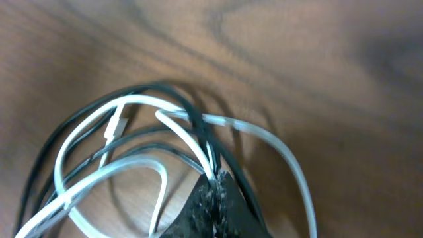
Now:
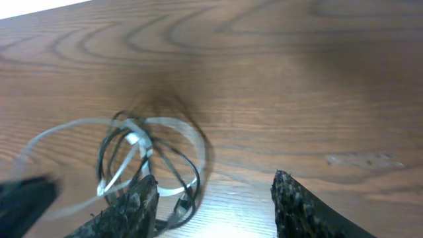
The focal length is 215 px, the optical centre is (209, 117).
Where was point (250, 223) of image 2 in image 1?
out of view
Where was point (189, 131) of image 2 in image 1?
out of view
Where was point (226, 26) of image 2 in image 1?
[376, 49]
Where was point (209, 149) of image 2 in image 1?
out of view
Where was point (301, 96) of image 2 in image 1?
out of view
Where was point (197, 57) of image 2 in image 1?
[268, 98]
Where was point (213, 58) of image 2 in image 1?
[309, 118]
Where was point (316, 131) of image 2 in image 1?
out of view
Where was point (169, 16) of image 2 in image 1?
out of view
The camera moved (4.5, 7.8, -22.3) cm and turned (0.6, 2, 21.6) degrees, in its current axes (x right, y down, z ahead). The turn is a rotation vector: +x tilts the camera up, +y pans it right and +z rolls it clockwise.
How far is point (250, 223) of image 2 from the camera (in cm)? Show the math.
In image 1: out of view, so can't triangulate
Depth ≈ 30.0 cm
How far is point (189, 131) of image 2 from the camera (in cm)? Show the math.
In image 1: out of view, so can't triangulate
Depth ≈ 34.7 cm
